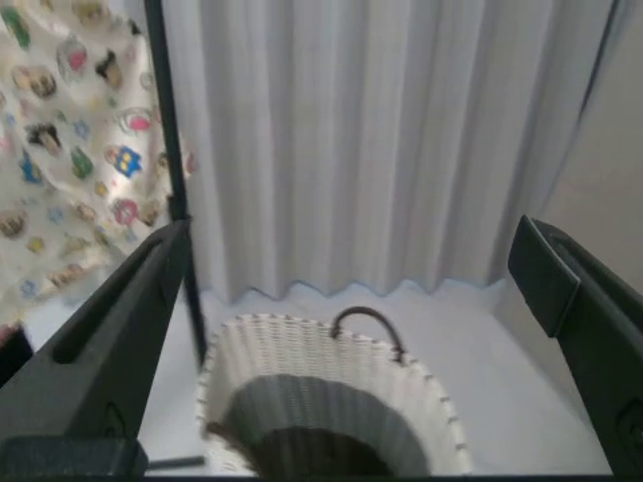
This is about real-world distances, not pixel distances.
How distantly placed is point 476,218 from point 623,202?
1.718 ft

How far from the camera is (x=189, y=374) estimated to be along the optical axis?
1.29 metres

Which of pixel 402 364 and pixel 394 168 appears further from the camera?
pixel 394 168

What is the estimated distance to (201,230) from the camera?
58.05 inches

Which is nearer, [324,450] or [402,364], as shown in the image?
[402,364]

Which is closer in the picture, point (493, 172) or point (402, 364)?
point (402, 364)

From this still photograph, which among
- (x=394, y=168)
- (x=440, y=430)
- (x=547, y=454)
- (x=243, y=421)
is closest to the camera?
(x=440, y=430)

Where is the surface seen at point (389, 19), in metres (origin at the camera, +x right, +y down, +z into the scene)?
(0.190, -0.619, 1.198)

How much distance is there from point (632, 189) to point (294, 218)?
3.245 feet

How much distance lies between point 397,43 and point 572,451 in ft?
4.01

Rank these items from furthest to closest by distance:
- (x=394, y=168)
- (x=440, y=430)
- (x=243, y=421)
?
(x=394, y=168), (x=243, y=421), (x=440, y=430)

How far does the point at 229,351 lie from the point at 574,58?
128.1cm

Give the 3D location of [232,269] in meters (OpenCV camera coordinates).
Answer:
(-0.320, 0.103, 1.561)

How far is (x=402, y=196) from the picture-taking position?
1473mm

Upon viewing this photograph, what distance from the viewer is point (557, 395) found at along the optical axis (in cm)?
131.5

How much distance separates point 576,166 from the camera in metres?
1.27

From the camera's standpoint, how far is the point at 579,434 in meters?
1.19

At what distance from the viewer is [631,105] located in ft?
3.60

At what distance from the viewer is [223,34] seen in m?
1.18

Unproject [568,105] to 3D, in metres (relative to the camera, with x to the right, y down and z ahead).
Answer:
(0.772, -0.424, 1.337)

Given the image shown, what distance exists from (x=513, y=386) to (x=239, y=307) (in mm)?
958

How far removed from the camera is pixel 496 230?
158.8 centimetres

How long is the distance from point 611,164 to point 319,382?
96.2 cm
